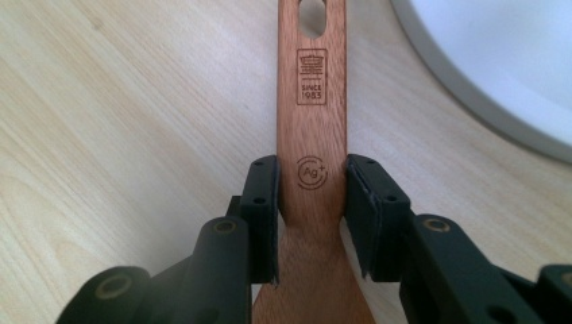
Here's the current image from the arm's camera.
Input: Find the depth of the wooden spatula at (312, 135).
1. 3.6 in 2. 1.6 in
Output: 1
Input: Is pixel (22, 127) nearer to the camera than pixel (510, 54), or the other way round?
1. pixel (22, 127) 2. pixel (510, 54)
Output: 2
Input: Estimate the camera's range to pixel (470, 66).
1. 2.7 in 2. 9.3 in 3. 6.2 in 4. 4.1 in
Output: 4
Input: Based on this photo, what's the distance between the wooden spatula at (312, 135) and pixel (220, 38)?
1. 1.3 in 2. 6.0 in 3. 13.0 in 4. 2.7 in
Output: 4
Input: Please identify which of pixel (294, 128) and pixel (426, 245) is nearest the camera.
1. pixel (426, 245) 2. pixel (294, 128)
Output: 1
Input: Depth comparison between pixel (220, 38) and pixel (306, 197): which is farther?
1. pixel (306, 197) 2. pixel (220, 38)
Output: 2
